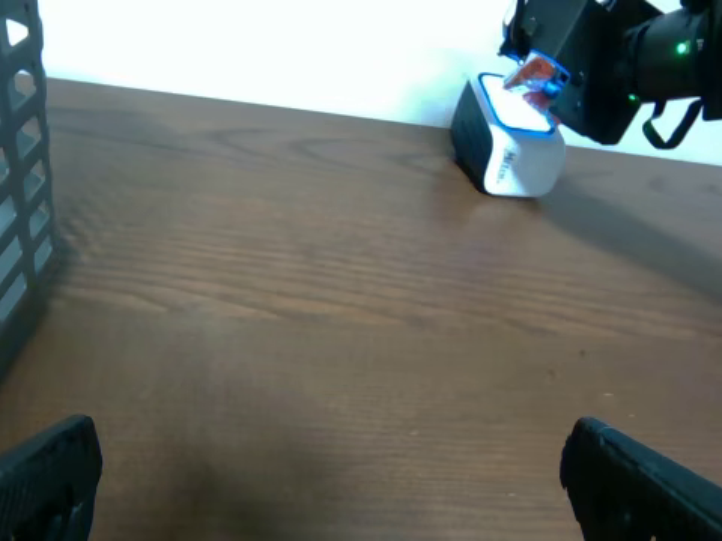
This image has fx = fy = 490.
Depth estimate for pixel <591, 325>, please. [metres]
0.398
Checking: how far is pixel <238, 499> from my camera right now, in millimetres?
233
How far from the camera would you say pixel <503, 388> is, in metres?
0.325
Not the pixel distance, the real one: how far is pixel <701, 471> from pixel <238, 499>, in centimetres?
28.0
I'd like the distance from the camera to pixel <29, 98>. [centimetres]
20.8
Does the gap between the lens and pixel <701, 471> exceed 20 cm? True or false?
True.
